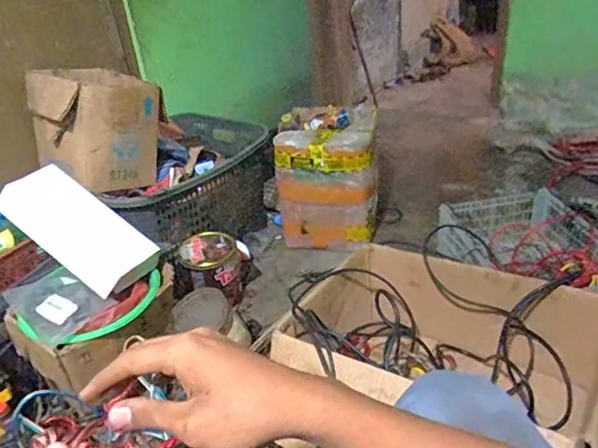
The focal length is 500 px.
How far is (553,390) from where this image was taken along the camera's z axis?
92.1cm

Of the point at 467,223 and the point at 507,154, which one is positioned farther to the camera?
the point at 507,154

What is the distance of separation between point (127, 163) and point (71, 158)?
0.398ft

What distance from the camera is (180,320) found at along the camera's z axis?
1118 millimetres

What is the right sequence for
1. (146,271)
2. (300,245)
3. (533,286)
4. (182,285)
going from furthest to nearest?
(300,245) → (182,285) → (146,271) → (533,286)

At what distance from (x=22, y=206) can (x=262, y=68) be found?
996 millimetres

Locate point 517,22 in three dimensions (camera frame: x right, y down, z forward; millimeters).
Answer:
(693, -638, 1580)

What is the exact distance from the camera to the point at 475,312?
3.200 feet

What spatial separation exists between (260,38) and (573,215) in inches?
43.89

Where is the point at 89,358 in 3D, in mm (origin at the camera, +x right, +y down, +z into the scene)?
(-396, 255, 942)

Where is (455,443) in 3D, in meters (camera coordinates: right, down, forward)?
(0.103, 0.144, 0.326)

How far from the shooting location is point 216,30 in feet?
5.595

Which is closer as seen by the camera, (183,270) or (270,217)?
(183,270)

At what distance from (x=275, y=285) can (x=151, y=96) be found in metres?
0.579

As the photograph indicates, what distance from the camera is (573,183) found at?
5.080ft

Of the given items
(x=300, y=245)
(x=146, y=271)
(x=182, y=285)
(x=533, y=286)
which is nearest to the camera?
(x=533, y=286)

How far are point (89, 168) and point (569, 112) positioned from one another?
1.548 meters

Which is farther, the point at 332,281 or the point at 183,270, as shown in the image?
the point at 183,270

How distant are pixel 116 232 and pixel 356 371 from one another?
1.928ft

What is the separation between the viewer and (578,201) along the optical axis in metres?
1.357

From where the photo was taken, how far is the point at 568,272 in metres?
1.142

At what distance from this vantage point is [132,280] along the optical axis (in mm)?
1031

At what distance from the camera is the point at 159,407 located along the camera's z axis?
12.81 inches
